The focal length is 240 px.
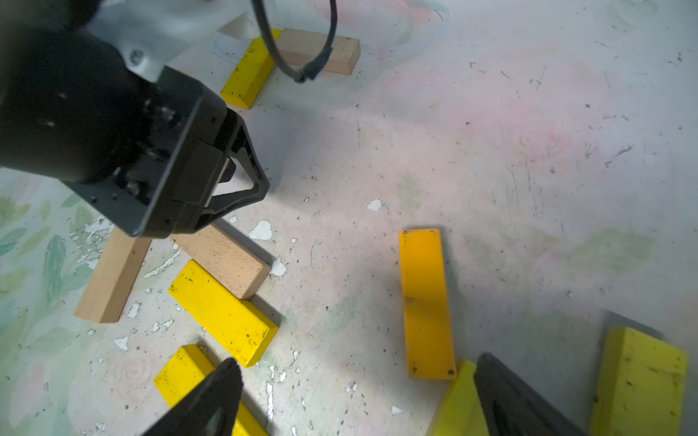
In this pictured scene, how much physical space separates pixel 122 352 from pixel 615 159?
0.419 meters

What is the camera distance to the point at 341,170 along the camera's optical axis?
0.729 feet

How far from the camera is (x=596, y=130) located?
19.6 centimetres

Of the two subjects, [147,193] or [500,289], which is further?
[500,289]

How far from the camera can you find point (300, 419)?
0.168 meters

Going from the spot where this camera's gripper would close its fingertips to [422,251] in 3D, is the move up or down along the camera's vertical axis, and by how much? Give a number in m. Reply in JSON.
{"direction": "up", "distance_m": 0.033}

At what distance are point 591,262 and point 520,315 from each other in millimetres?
61

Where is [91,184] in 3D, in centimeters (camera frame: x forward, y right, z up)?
(11.4, -12.1, 1.8)

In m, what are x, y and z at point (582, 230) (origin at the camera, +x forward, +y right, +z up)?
(0.175, 0.166, -0.004)

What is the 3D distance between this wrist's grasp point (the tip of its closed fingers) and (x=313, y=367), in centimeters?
9.7

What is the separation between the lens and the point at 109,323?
0.208m

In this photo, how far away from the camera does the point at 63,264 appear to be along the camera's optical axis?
243 mm

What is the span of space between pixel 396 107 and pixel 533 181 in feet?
0.424

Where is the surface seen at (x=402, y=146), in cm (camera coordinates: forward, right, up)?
(21.9, 4.6, 6.5)

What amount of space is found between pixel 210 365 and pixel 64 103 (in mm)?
171

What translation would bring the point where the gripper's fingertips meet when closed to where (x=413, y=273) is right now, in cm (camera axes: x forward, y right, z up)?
(7.5, 4.3, 1.9)

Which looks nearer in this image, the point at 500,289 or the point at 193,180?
the point at 193,180

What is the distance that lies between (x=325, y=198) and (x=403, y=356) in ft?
0.428

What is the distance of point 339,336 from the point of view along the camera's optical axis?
180 mm

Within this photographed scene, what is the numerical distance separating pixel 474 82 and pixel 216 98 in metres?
0.221

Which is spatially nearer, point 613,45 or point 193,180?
point 193,180

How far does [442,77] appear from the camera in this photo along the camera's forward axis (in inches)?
9.27

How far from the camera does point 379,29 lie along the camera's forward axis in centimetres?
26.9

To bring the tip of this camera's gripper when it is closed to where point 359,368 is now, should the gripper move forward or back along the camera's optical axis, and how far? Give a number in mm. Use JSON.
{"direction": "forward", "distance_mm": 76}

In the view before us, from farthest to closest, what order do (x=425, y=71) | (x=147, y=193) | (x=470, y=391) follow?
(x=425, y=71) → (x=470, y=391) → (x=147, y=193)

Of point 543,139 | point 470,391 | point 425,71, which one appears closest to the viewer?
point 470,391

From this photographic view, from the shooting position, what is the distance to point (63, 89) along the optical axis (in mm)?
82
